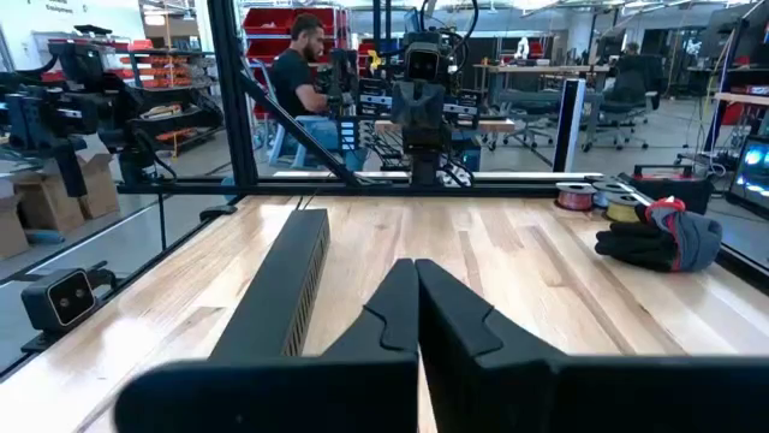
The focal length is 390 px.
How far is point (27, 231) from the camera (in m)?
2.735
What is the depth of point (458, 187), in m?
0.759
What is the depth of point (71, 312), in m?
0.393
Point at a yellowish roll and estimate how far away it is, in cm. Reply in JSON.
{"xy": [620, 211], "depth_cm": 60.6}
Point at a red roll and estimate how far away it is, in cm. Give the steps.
Pixel: (577, 196)
Endpoints: (558, 197), (592, 197)
Apparent size = 592 - 558 = 34 px
Real size ≈ 5.6 cm
Distance = focal length · real size / apparent size = 390 · 5.6 / 34 = 64.2 cm
